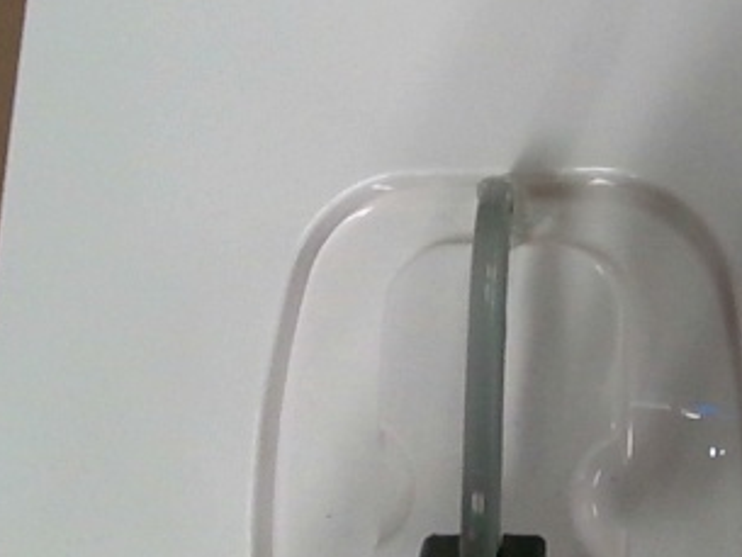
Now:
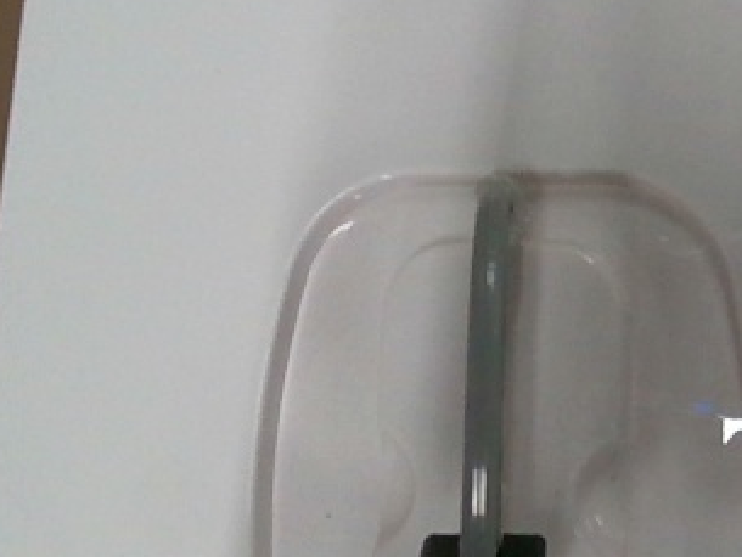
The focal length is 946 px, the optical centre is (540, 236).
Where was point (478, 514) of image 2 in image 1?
moved
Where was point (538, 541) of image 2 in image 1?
on the gripper
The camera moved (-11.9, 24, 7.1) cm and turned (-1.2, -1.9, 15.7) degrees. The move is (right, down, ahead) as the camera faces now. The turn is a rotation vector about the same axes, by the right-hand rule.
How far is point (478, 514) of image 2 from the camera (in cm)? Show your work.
Match in image 1: it moved, so can't triangulate
Depth by eye ≈ 15.8 cm
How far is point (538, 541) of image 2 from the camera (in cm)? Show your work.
Match in image 1: it moves with the camera, so can't triangulate
Depth by eye ≈ 15.6 cm
